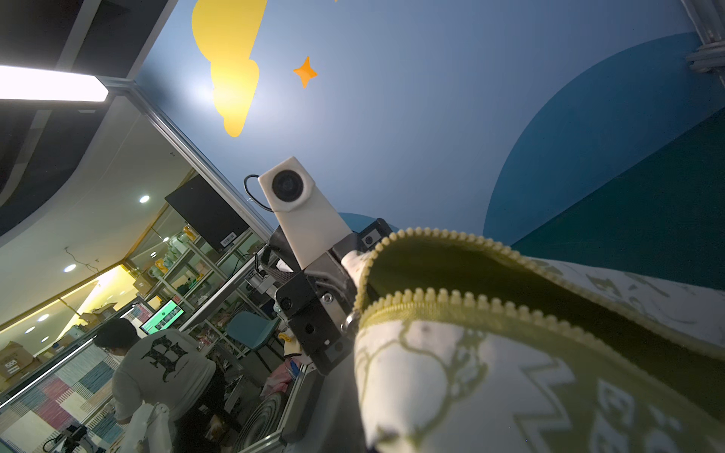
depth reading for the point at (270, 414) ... 1052 millimeters.
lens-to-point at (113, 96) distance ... 646 millimeters.
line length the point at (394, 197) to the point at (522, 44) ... 419 millimeters.
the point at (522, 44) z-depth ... 543 millimeters.
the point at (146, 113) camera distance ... 686 millimeters.
